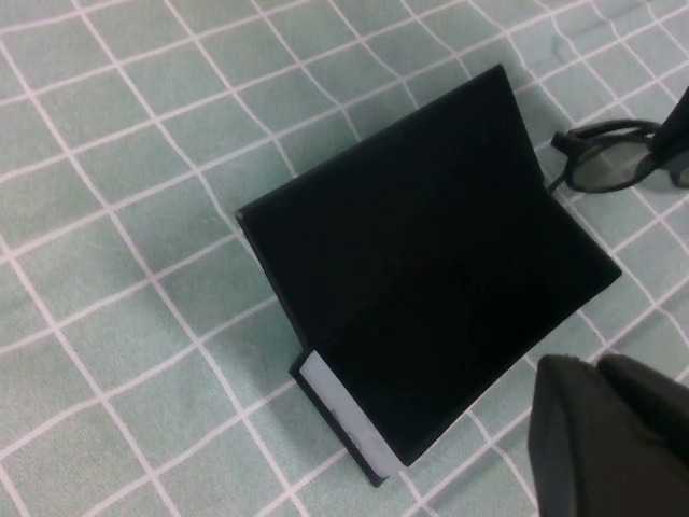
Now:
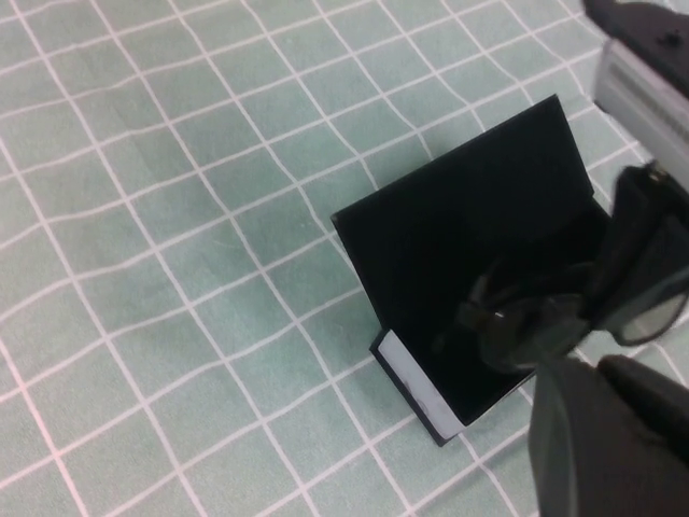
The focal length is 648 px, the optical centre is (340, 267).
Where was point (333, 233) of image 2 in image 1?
[241, 231]
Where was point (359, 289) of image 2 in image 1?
[275, 298]
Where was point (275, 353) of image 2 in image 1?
[169, 384]
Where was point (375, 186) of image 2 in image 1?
[292, 173]
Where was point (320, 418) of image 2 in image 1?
[228, 464]
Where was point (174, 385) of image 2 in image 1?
[35, 432]
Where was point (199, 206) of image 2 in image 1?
[70, 198]
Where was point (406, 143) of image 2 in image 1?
[329, 121]
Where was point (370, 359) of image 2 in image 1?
[291, 383]
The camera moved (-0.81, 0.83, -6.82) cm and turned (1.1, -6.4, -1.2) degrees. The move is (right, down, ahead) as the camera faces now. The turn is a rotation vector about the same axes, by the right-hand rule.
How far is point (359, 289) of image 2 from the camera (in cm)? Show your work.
In image 1: (275, 298)
Lens distortion: small
With the camera's turn undone = (275, 298) rotated by (-1.1, 6.4, 1.2) degrees = (347, 310)
Parallax in y = 310 − 289 = 21 px
Pixels from centre = 310 − 267 = 43 px
Depth = (focal length × move down − pixels from centre × move ahead) / parallax = (648 × 0.83 − 43 × (-6.82)) / 21 = (537.84 − (-293.26)) / 21 = 831.1 / 21 = 39.6 cm
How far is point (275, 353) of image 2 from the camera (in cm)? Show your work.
In image 1: (169, 384)
Lens distortion: small
With the camera's turn undone = (169, 384) rotated by (-1.1, 6.4, 1.2) degrees = (242, 391)
Parallax in y = 391 − 353 = 38 px
Pixels from centre = 391 − 267 = 124 px
Depth = (focal length × move down − pixels from centre × move ahead) / parallax = (648 × 0.83 − 124 × (-6.82)) / 38 = (537.84 − (-845.68)) / 38 = 1383.52 / 38 = 36.4 cm
